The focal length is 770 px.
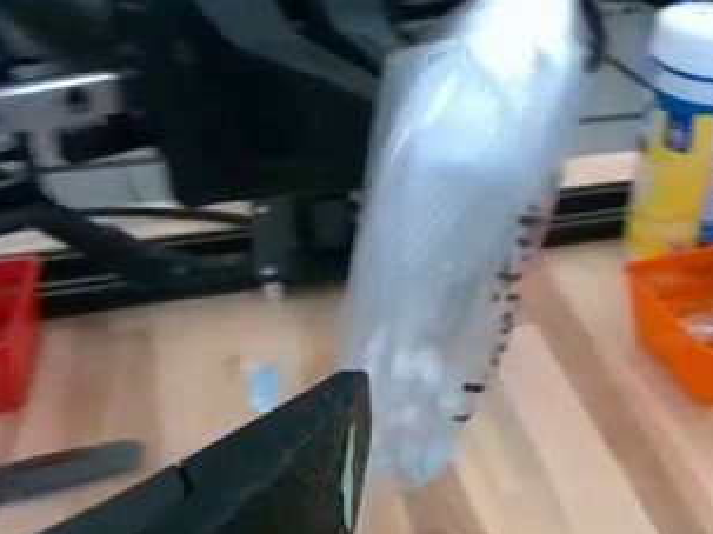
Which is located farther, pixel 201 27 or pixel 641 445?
pixel 641 445

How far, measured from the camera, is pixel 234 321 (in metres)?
0.612

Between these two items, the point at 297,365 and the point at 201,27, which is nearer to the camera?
the point at 201,27

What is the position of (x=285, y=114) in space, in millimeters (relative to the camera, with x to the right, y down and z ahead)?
(-16, -37, 191)

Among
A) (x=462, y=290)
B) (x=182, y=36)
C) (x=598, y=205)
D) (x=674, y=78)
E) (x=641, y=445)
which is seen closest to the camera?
(x=462, y=290)

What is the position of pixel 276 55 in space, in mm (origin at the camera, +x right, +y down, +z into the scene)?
(-18, -49, 183)

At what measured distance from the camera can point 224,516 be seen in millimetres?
68

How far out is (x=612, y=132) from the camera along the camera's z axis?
3056 millimetres

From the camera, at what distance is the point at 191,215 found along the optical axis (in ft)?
2.427

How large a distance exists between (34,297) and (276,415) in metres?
0.541

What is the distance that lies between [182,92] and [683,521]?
14.34 inches

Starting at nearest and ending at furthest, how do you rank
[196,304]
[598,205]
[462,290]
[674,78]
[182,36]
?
[462,290] → [182,36] → [674,78] → [196,304] → [598,205]

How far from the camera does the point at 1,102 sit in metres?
0.184

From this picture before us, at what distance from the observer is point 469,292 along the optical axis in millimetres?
117

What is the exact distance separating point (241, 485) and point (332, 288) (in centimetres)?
56.7

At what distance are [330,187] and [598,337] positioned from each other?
41.7cm

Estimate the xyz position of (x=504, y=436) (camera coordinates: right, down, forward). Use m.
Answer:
(0.095, 0.108, 0.479)

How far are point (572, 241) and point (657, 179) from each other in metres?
0.125

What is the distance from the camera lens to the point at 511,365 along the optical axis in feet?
1.764

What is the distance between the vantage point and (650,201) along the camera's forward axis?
1.909 feet

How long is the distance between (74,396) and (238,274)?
5.97 inches

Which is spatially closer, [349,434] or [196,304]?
[349,434]

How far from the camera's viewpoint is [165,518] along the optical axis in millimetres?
68
